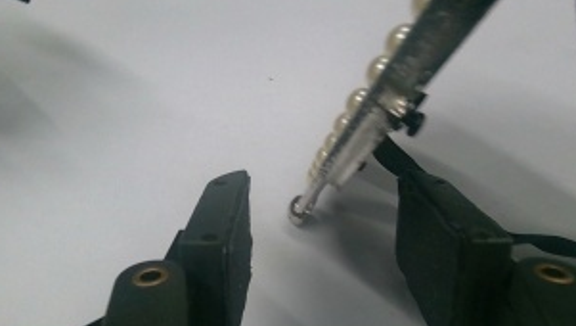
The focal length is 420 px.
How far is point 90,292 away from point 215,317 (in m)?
0.10

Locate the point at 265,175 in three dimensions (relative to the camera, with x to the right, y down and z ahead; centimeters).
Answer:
(-1.0, 0.6, 18.7)

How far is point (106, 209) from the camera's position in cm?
17.6

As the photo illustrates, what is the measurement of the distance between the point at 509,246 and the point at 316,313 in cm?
8.5

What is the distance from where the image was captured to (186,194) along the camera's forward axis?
0.591ft

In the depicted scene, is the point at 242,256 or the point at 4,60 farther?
the point at 4,60

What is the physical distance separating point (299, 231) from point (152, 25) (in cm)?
19.7

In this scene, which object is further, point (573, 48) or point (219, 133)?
point (573, 48)

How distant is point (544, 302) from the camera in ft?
0.20

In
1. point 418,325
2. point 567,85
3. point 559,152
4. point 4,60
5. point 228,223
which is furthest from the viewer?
point 4,60

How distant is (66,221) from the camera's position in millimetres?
172

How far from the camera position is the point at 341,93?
0.750 feet

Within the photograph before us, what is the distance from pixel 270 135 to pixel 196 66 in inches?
3.07

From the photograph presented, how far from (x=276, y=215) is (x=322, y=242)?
23 mm

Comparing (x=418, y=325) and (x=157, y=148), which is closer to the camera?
(x=418, y=325)

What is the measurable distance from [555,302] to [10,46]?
320mm

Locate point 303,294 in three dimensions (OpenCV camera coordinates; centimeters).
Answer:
(0.5, 4.7, 14.6)

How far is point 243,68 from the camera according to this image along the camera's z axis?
0.25 metres

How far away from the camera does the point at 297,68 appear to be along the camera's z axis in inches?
9.72

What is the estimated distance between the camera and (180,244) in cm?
7.3

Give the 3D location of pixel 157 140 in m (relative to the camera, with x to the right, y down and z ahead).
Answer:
(-0.064, -0.011, 0.205)

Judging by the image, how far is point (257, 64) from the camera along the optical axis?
0.25 m

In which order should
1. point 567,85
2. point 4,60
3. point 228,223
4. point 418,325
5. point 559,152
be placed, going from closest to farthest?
point 228,223
point 418,325
point 559,152
point 567,85
point 4,60
